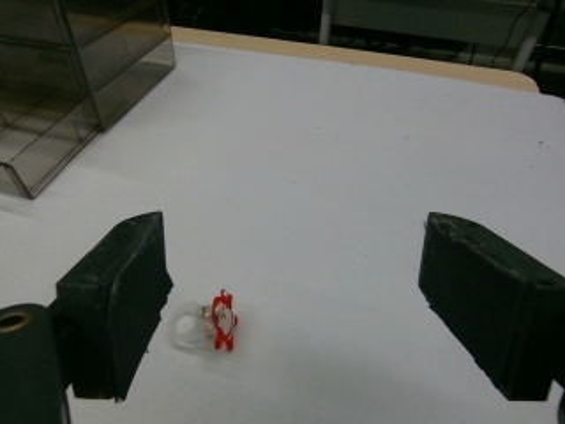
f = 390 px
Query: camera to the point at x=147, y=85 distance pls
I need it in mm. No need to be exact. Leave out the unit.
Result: 352
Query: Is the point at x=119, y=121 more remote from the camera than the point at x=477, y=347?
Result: Yes
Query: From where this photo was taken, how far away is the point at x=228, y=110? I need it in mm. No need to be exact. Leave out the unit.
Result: 340
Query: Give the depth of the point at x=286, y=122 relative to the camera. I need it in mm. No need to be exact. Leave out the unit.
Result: 328
